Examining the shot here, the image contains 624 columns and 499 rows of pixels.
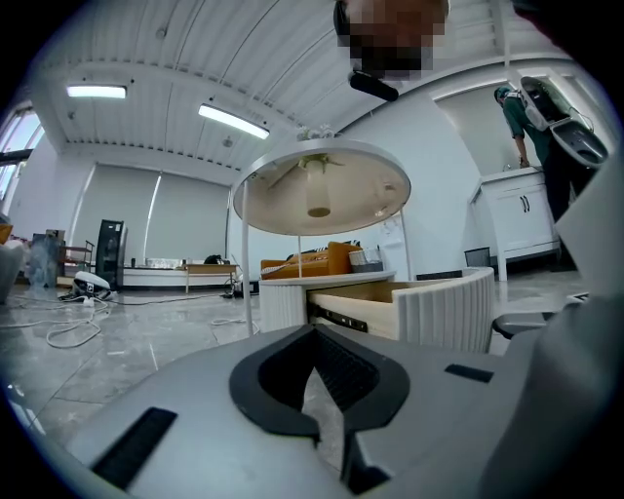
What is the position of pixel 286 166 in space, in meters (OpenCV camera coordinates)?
(-0.053, -0.171, 0.274)

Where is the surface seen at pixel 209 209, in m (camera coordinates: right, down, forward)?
(-2.290, -0.909, 2.818)

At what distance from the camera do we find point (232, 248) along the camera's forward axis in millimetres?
2990

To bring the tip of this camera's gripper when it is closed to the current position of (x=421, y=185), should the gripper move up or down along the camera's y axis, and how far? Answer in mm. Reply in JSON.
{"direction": "up", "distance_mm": 795}

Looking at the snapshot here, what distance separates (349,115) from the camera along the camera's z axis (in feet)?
6.387

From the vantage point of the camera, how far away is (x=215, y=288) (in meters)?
2.549

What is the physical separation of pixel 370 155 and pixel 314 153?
107 mm

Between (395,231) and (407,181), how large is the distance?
1195 millimetres

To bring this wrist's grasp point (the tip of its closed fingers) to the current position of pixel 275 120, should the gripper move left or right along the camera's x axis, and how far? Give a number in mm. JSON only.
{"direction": "left", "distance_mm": 601}

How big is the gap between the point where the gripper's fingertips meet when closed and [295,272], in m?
1.801

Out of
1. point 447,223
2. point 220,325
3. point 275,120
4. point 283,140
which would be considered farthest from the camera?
point 283,140

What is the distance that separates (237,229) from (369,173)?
11.032 ft

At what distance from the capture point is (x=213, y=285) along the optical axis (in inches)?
100.01

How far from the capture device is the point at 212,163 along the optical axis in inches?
107.95

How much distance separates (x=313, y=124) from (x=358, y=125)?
0.796 meters

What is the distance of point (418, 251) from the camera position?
139.5cm

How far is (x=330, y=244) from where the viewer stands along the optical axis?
146.6cm

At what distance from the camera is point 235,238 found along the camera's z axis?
3061 millimetres

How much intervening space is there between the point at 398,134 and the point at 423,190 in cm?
93.2

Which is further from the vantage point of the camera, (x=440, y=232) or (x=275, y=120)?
(x=275, y=120)

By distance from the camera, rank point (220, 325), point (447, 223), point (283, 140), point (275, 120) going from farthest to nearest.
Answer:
1. point (283, 140)
2. point (275, 120)
3. point (447, 223)
4. point (220, 325)

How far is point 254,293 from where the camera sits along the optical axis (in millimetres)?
1641

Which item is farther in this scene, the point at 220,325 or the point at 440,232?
the point at 440,232

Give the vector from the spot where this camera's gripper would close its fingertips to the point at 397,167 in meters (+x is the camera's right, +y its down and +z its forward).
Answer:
(0.175, -0.232, 0.157)

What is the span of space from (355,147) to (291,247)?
273.3 cm

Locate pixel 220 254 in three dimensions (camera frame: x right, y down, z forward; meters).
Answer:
(-1.971, 0.109, 2.876)

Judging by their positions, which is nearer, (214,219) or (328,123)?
(328,123)
